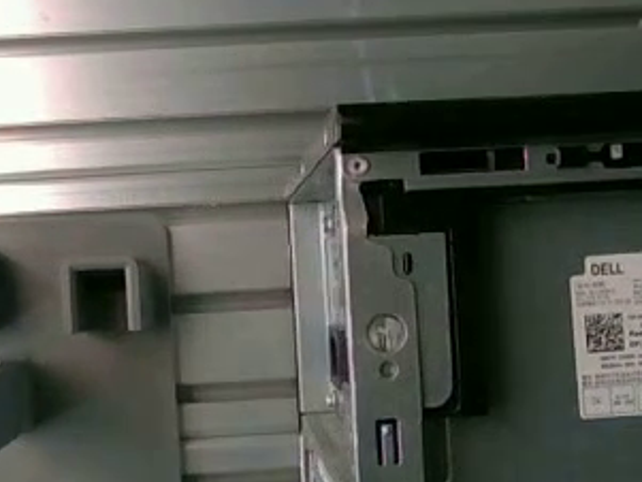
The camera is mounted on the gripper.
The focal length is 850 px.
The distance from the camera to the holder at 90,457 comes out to 14.1 inches.
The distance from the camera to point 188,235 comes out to 14.7 inches.
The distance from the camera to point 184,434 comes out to 14.6 inches.
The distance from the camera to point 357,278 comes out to 8.2 inches.
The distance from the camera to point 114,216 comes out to 14.5 inches.
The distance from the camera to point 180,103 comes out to 14.8 inches.
